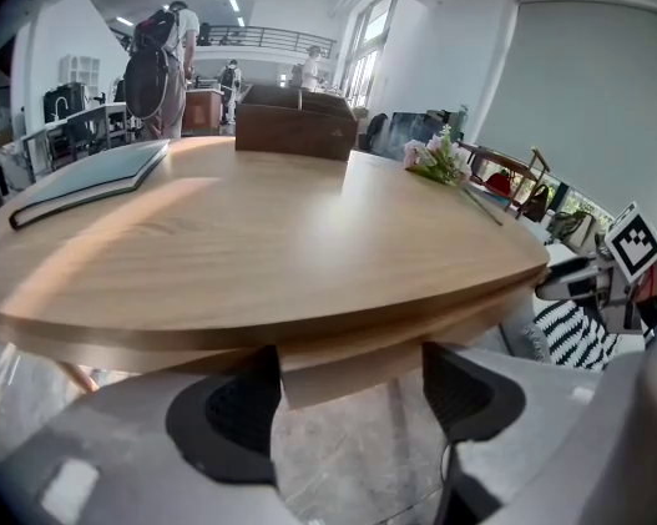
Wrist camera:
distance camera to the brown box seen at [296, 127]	24.9 cm
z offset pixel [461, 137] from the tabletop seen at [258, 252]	110.2 cm
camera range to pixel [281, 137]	25.5 cm
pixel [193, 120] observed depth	135.9 cm
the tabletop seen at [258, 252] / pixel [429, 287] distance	8.7 cm
